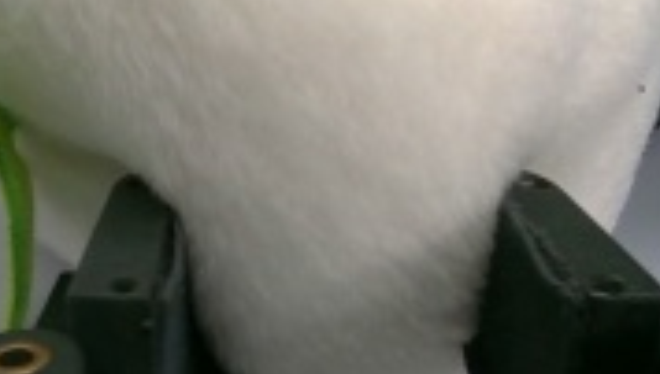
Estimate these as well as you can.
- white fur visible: Yes.
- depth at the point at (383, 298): 3.5 inches.
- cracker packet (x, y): No cracker packet in view.
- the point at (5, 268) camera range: 6.0 inches.
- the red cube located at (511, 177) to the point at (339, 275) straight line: Not in frame.
